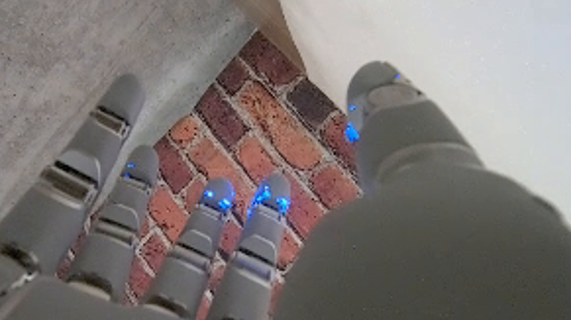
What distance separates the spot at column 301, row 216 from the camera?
0.829 m
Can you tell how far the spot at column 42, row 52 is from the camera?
0.609 m
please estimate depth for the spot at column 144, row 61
0.814 m
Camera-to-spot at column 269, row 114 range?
0.859 m
